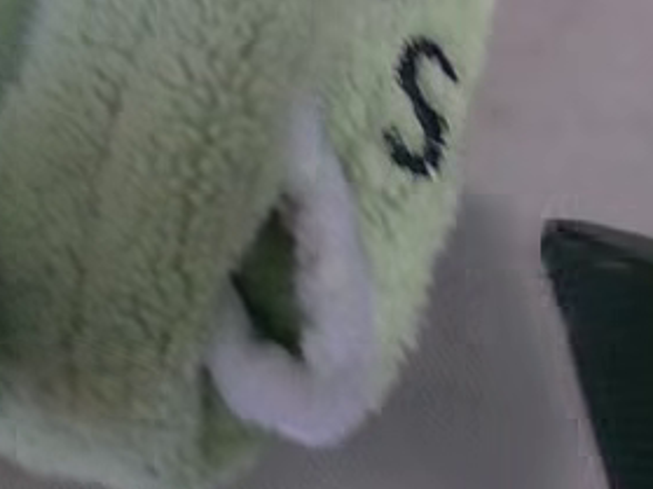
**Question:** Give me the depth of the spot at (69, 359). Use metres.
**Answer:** about 0.085 metres

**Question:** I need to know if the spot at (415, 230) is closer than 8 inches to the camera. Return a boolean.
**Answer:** true

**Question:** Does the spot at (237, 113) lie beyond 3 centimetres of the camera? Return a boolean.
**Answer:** true

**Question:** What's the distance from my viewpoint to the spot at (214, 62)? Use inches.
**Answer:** about 3.1 inches

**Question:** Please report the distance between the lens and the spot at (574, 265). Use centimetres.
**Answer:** about 9.9 centimetres

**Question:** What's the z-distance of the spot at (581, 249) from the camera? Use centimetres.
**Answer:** about 10.0 centimetres

